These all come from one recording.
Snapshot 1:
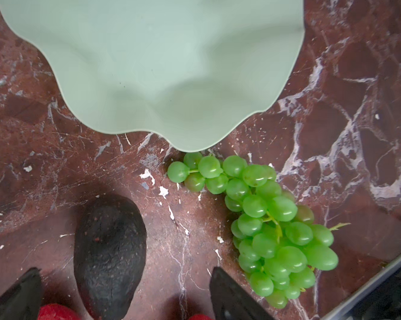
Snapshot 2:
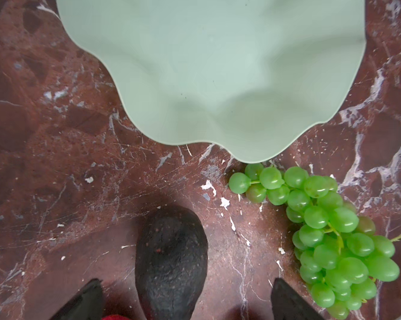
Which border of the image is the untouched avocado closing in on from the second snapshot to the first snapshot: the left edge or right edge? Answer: Left edge.
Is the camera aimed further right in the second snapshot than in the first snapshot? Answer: No.
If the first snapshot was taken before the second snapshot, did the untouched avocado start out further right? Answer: No.
